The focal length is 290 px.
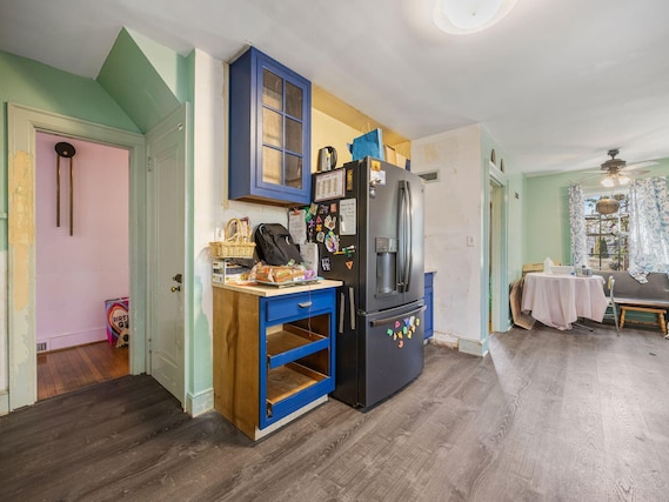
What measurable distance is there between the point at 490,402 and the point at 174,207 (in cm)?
276

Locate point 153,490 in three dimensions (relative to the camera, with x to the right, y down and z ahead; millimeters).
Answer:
(-843, 1118, 1333)

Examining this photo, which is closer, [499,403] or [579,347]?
[499,403]

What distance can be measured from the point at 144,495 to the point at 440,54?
9.82 feet

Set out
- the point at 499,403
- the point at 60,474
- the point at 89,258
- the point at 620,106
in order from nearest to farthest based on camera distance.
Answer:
the point at 60,474 → the point at 499,403 → the point at 620,106 → the point at 89,258

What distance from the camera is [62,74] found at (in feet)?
7.00

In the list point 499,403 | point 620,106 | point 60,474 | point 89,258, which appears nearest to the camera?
point 60,474

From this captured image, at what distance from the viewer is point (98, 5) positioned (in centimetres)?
156

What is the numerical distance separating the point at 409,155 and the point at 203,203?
2592 mm

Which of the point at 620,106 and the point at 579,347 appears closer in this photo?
the point at 620,106

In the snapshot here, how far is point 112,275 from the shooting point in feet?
11.3

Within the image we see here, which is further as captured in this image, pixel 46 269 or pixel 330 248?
pixel 46 269

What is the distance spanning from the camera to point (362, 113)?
2.80 metres

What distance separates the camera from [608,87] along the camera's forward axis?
2.34m

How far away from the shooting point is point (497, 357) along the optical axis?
9.91 ft

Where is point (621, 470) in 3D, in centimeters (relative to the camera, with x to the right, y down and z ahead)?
(149, 114, 148)

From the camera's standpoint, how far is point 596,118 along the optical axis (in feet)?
9.56

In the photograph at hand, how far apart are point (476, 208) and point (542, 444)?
6.95 feet

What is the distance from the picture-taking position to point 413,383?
2.42 m

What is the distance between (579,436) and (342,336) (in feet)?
5.13

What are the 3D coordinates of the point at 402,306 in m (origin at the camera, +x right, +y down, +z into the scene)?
(0.54, 0.44, 2.25)

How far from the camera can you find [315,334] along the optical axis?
215cm

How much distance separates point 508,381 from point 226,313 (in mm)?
2417
